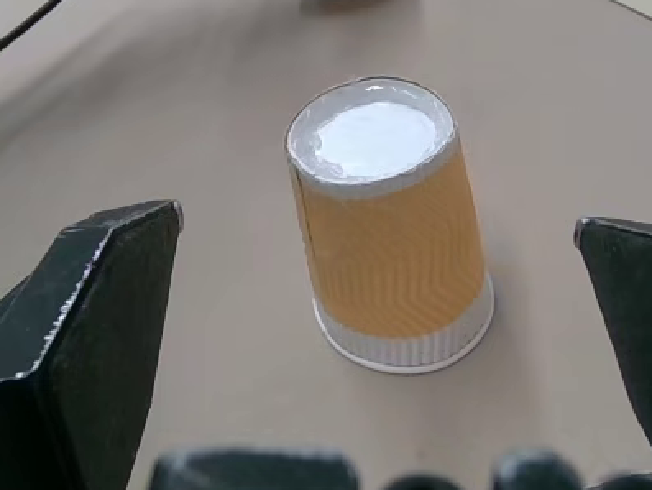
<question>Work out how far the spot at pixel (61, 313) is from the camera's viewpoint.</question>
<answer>6.4 cm</answer>
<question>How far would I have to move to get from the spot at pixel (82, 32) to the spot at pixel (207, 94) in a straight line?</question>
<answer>15.7 cm</answer>
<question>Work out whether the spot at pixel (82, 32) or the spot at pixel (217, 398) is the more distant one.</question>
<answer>the spot at pixel (82, 32)</answer>
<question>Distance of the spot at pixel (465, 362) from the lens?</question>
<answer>23.6 cm</answer>
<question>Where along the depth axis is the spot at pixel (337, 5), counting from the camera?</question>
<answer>43.0 cm</answer>
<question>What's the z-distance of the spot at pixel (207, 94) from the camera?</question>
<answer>38.6 cm</answer>
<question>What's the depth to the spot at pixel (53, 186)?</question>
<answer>35.4 cm</answer>
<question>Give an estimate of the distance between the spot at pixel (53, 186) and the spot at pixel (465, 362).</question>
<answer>24.2 cm</answer>
